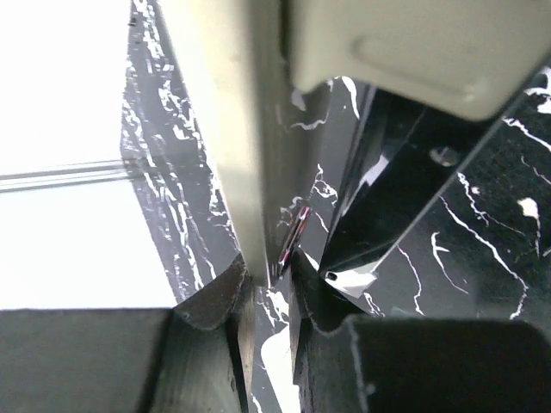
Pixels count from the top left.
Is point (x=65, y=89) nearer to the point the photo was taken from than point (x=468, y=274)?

no

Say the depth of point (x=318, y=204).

201mm

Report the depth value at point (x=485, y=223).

128mm

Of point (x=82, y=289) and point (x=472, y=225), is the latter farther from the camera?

no

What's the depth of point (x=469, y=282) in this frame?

137mm

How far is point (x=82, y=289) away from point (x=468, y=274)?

493mm

